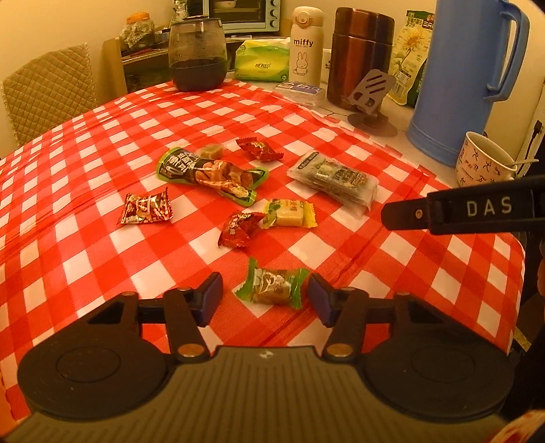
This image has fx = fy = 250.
Assuming the brown-red candy at (146,208) stays put, should the green-wrapped candy at (274,290) be carried down or up in the picture to reach it? up
Depth relative to the camera, the yellow candy at (289,213) vs the brown flask: closer or farther? closer
To reach the brown flask, which way would the red candy at (238,228) need to slide across the image, right or left? right
Which way does the green-wrapped candy at (274,290) need to move relative to the camera to reach the brown flask, farther or closer? farther
Considering the location of the yellow candy at (289,213), what displacement along the camera's left/right, up/down and forward/back would the long green packet at (211,173) need to reach it? Use metres. 0.070 m to the right / 0.036 m down / 0.019 m back
Is the long green packet to the right of the white bottle or to the left of it, in the image? left
